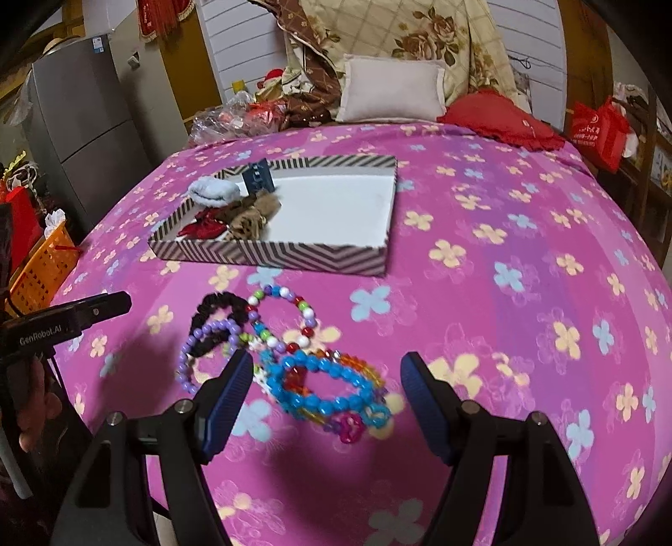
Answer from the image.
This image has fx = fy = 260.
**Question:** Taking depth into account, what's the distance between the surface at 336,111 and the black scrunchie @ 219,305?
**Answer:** Just about 917 mm.

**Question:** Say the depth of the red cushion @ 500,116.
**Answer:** 480 mm, roughly.

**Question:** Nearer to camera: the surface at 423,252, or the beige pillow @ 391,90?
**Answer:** The surface at 423,252 is in front.

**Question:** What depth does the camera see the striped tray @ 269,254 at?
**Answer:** About 253 mm from the camera.

